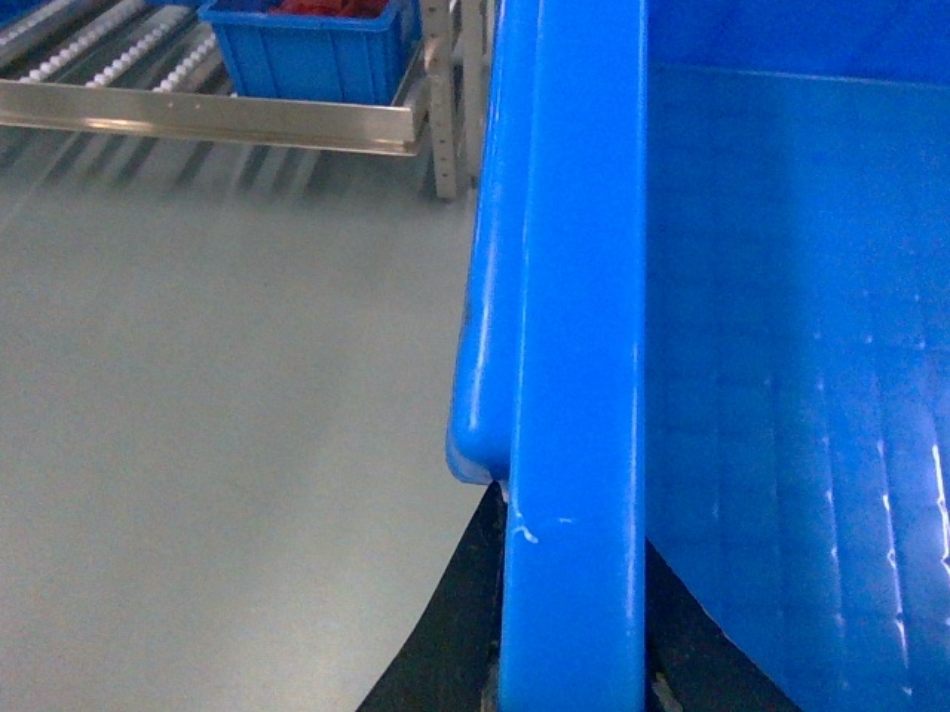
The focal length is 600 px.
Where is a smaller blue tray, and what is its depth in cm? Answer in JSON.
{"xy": [310, 52], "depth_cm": 110.8}
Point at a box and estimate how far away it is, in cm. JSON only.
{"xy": [772, 371], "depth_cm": 23.5}
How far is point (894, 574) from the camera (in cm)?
21.5
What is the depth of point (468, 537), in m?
0.078
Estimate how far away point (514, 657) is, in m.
0.061
